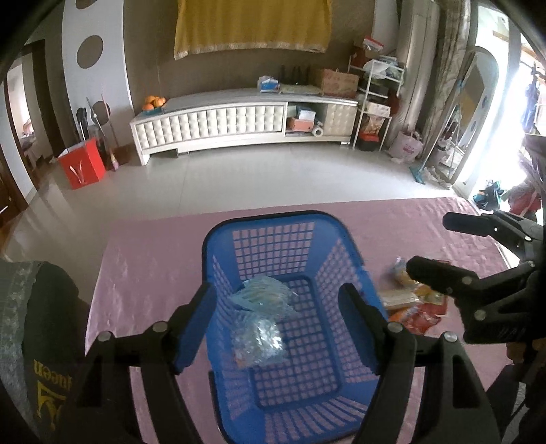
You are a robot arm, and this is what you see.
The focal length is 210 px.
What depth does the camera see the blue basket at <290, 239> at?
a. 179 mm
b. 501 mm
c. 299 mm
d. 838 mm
c.
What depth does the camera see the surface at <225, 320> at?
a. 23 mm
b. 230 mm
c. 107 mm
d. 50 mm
b.
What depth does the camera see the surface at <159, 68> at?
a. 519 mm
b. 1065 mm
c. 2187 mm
b.
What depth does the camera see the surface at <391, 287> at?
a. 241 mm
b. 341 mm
b.
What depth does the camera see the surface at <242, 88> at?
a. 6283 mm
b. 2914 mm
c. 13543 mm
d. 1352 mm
d.
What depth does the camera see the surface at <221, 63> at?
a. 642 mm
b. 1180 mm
b.
